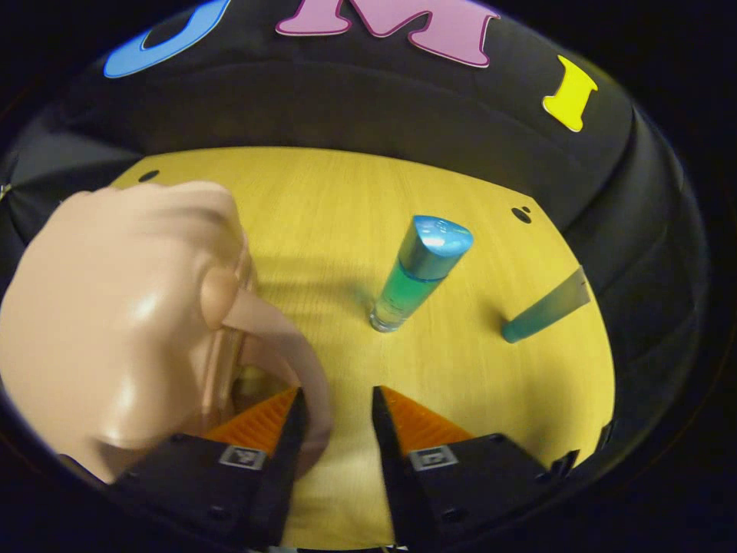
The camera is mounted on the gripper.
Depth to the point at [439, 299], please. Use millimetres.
270
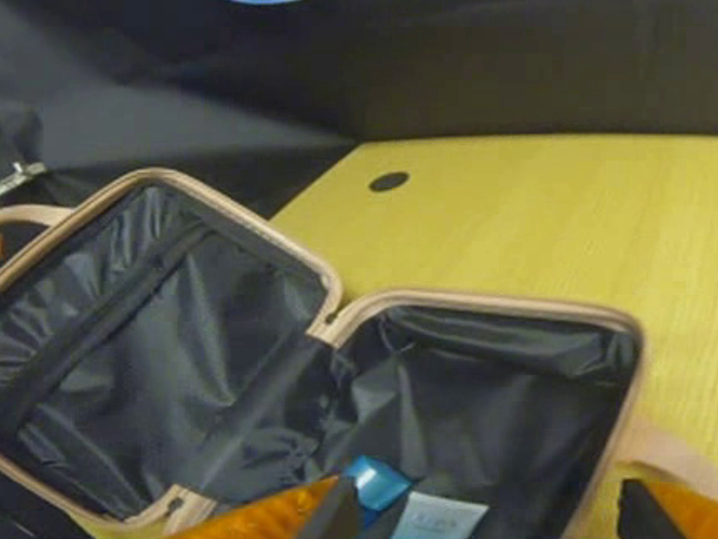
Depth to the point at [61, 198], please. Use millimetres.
619
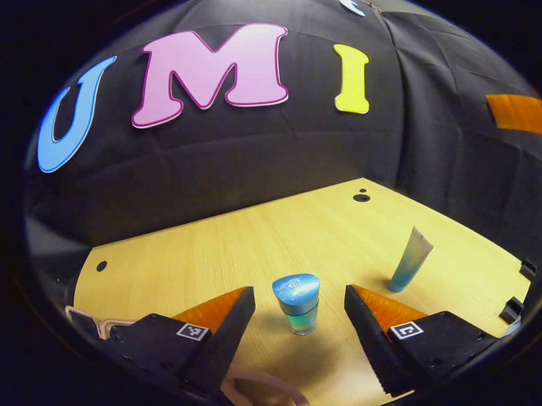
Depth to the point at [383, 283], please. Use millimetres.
245
